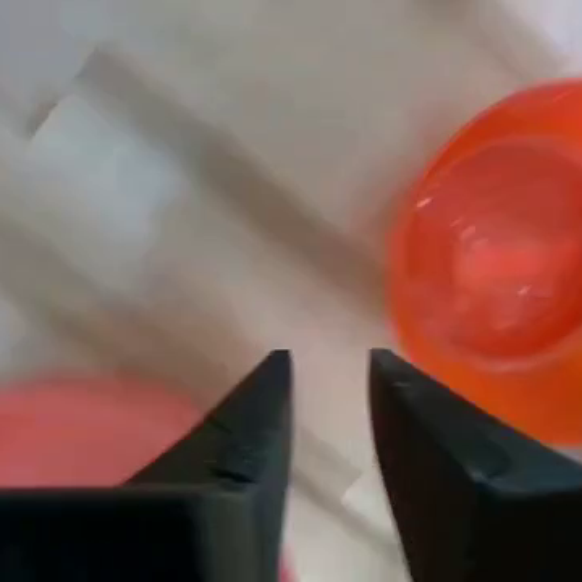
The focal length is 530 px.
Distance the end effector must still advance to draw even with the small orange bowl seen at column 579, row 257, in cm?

10.1 centimetres

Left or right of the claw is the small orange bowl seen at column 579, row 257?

right

